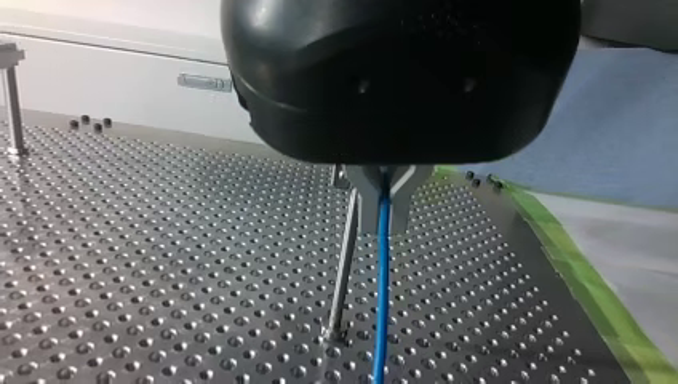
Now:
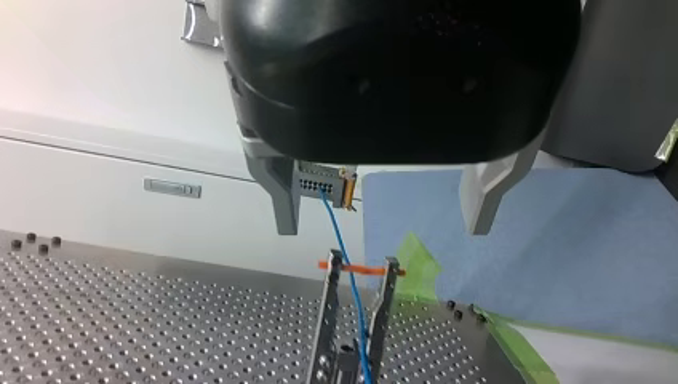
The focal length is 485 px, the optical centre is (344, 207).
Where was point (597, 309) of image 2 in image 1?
[615, 182]
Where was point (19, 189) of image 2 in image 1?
[63, 88]
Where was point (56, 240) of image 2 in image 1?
[107, 121]
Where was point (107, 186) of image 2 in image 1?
[143, 82]
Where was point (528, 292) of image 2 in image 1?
[548, 168]
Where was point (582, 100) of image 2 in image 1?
out of view
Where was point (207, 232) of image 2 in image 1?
[240, 125]
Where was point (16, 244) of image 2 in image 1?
[74, 123]
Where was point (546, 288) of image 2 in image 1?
[566, 165]
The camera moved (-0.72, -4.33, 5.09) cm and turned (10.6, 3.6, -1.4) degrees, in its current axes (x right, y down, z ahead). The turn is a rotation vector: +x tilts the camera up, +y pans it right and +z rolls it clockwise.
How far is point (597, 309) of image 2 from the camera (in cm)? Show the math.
Same point in image 1: (615, 182)
Lens distortion: small
Without the rotation = (615, 182) rotated by (-10.6, -3.6, 1.4) degrees = (578, 278)
Parallax in y = 278 − 309 = -31 px
Pixels from centre = 278 − 207 = 71 px
Depth = (focal length × move down − pixels from centre × move ahead) ÷ parallax = (485 × (-4.33) − 71 × 5.09) ÷ (-31) = (-2100.05 − 361.39) ÷ (-31) = -2461.44 ÷ (-31) = 79.4 cm
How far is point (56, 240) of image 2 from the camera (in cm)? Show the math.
Same point in image 1: (107, 121)
Lens distortion: small
Without the rotation = (107, 121) rotated by (-10.6, -3.6, 1.4) degrees = (74, 204)
Parallax in y = 204 − 240 = -36 px
Pixels from centre = 204 − 207 = -3 px
Depth = (focal length × move down − pixels from centre × move ahead) ÷ parallax = (485 × (-4.33) − (-3) × 5.09) ÷ (-36) = (-2100.05 − (-15.27)) ÷ (-36) = -2084.78 ÷ (-36) = 57.9 cm
